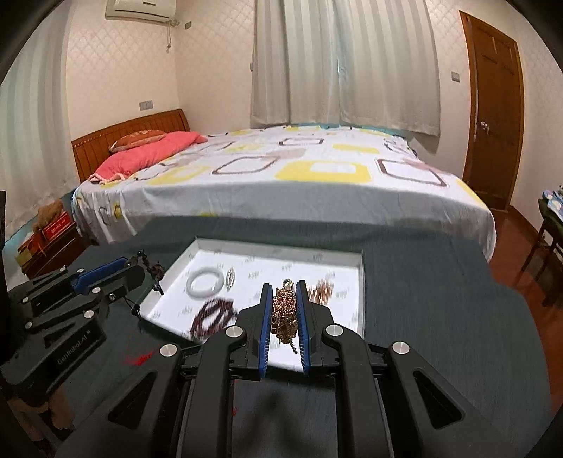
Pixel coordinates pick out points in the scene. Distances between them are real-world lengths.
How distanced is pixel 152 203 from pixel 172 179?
0.115 meters

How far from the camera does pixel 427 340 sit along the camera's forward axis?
222mm

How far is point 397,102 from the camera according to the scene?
129.9 cm

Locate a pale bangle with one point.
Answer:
(205, 282)

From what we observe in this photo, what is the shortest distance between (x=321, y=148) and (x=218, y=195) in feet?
1.711

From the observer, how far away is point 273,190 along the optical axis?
53.9 centimetres

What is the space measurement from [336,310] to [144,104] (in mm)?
2235

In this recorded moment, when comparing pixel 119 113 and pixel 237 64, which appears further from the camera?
pixel 237 64

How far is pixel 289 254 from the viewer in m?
0.378

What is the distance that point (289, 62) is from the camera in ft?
4.401

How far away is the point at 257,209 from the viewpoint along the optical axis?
0.565 metres

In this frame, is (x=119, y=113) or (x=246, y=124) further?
(x=246, y=124)

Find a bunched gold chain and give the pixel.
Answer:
(285, 313)

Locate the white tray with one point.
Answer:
(359, 282)

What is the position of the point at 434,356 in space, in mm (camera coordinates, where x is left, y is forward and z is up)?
(-196, 198, -157)

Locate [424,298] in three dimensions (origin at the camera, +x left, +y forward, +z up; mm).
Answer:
(-224, 282, -100)

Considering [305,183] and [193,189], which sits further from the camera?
[193,189]

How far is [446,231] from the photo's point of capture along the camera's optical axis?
0.434 m

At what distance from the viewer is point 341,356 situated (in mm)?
61

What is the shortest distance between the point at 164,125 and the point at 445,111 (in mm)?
2609
